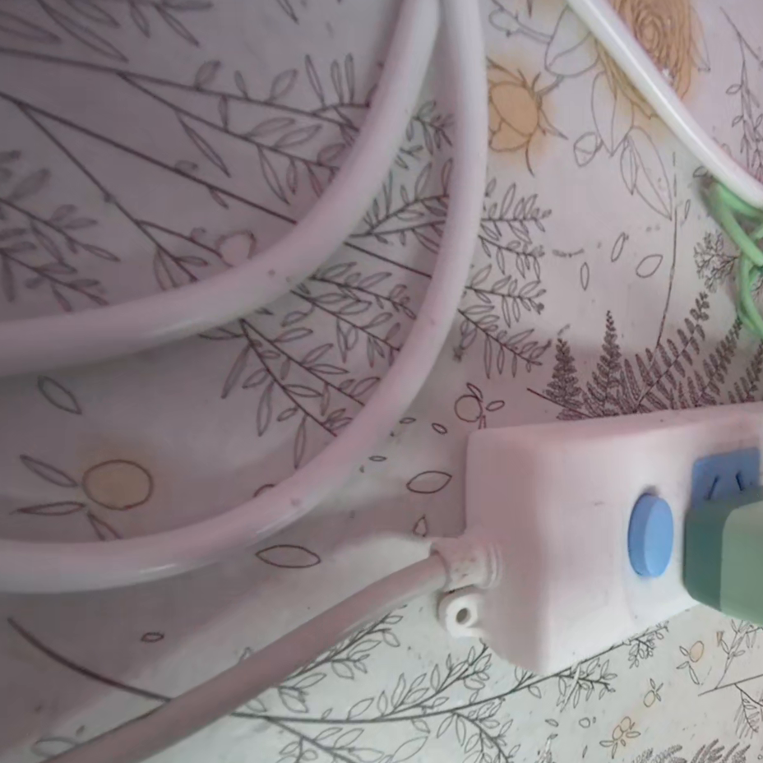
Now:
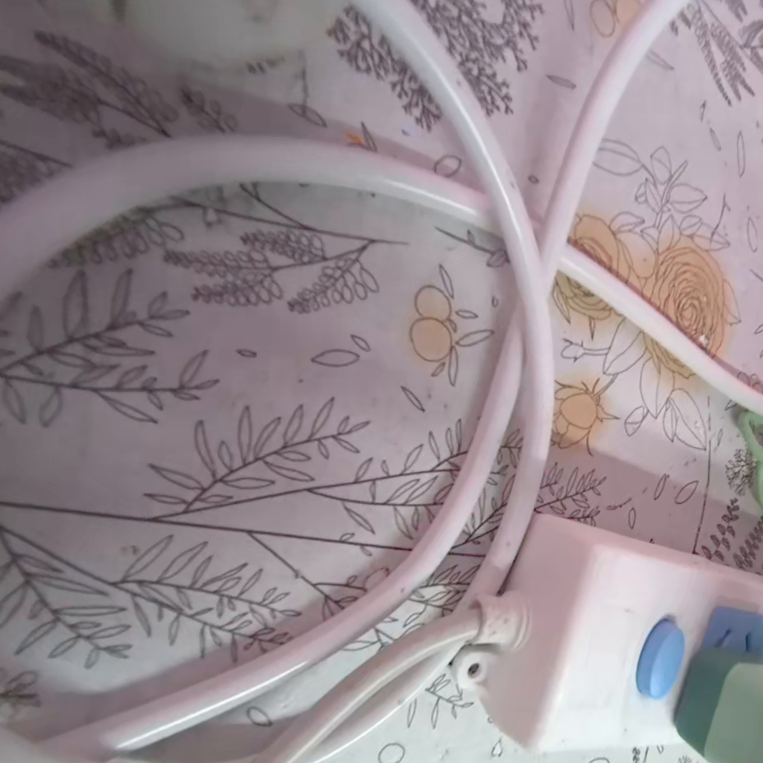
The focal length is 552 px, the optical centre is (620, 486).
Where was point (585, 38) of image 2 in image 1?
out of view
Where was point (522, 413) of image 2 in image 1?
[438, 78]
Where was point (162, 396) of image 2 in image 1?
out of view
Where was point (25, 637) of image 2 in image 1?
out of view
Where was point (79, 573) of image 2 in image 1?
out of view
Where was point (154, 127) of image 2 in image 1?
out of view
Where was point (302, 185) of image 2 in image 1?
out of view
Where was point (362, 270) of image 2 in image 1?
out of view
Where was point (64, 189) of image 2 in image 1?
out of view
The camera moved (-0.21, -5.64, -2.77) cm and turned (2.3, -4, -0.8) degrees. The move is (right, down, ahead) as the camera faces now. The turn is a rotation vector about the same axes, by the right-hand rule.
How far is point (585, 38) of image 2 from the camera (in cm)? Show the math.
Match in image 1: out of view, so can't triangulate
Estimated depth ~ 14.6 cm
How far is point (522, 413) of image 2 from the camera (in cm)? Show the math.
Match in image 1: (438, 78)
Lens distortion: small, but non-square pixels can throw off triangulation
Estimated depth ~ 14.6 cm
